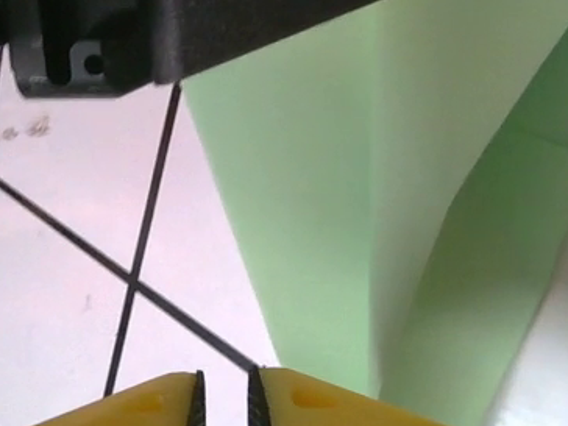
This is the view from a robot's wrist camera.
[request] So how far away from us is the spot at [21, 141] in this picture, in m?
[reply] About 0.221 m
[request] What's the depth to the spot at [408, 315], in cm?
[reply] About 13.7 cm
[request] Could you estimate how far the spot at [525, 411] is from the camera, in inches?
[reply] About 4.9 in
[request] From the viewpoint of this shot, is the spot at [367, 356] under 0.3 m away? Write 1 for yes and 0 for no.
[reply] 1
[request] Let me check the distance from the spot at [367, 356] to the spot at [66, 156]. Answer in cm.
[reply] About 12.3 cm
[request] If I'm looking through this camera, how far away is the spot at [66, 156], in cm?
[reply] About 20.5 cm
